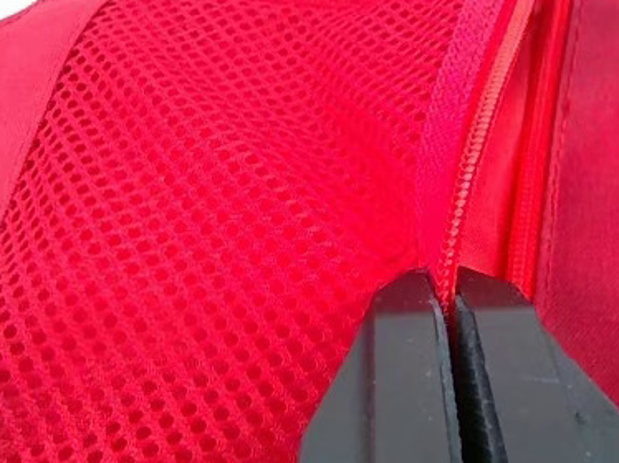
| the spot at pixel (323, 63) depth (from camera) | 14 cm. |
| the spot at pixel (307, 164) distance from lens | 13 cm. |
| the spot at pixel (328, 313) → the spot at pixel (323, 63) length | 6 cm. |
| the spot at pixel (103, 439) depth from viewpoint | 10 cm. |
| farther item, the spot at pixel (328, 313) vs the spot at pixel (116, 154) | The spot at pixel (116, 154). |
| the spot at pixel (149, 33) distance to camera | 16 cm. |
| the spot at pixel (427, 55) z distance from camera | 13 cm. |
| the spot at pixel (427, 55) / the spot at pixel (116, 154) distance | 7 cm. |
